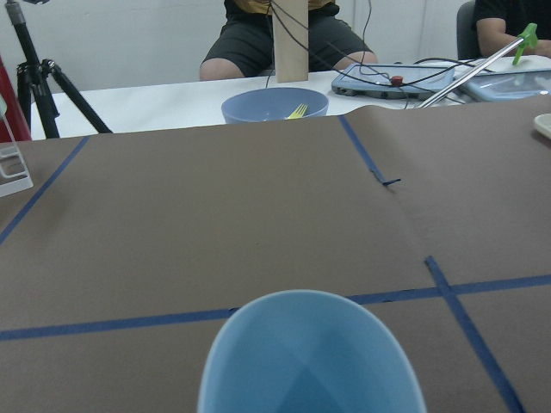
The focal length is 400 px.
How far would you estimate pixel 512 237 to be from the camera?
0.359m

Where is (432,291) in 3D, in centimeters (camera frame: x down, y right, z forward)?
(6.4, 12.1, 31.0)

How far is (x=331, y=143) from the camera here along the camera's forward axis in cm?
55.3

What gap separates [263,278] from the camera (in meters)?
0.333

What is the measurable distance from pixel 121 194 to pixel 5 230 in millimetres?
121

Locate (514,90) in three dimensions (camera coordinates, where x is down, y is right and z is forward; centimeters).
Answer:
(-27.4, 55.3, 92.6)

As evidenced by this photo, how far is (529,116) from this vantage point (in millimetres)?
591

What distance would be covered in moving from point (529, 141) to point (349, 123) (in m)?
0.241

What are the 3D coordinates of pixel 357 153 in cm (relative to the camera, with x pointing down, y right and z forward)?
(-7.2, 10.6, 52.0)

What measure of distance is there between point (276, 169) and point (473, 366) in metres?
0.311

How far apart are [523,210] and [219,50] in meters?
1.156

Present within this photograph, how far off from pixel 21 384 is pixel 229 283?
0.510 ft

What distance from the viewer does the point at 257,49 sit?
4.485 feet

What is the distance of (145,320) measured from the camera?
11.86 inches

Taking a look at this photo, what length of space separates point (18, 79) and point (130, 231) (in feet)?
1.775

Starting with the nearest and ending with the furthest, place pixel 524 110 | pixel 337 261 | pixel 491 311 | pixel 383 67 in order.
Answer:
pixel 491 311 < pixel 337 261 < pixel 524 110 < pixel 383 67

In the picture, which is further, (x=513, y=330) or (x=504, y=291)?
(x=504, y=291)

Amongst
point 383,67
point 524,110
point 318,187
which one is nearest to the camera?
point 318,187

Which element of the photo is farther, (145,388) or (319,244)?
(319,244)

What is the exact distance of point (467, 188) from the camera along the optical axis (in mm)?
435

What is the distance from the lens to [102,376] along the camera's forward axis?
263 mm

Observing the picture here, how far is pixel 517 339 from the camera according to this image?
26.7 cm

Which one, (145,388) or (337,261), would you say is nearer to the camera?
(145,388)
